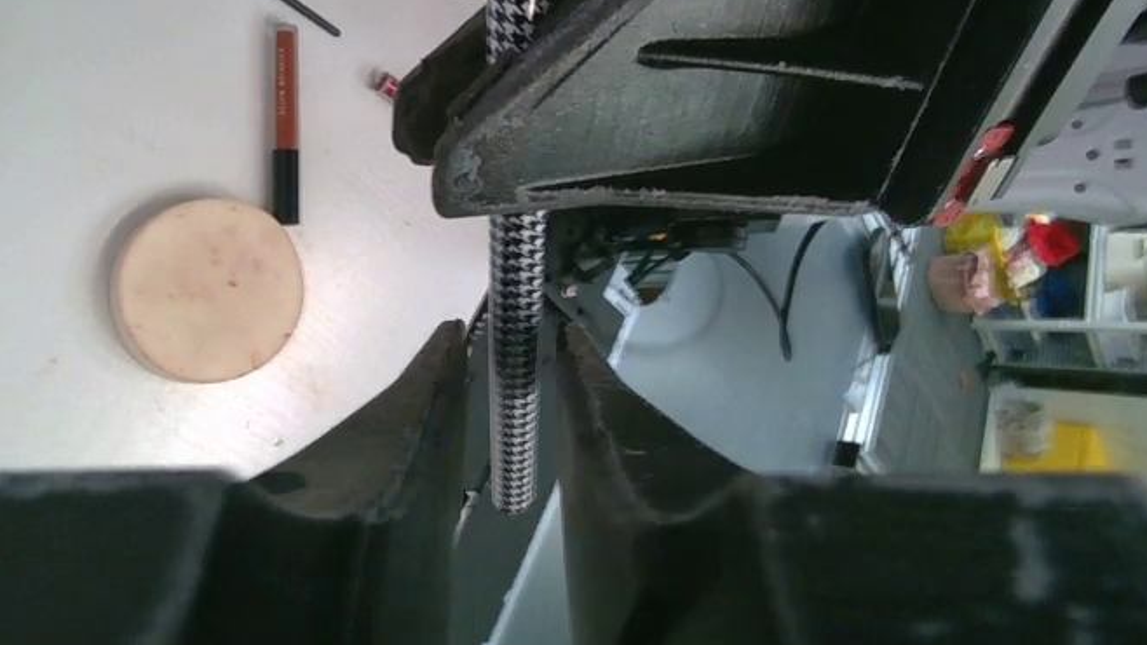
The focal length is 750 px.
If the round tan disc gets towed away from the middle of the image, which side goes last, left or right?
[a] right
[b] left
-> a
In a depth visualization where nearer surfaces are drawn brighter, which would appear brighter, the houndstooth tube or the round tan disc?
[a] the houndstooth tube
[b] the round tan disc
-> a
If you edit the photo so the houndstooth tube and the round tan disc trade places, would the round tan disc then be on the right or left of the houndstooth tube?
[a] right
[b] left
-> a
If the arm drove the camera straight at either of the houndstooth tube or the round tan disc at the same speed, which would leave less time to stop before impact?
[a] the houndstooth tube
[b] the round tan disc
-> a
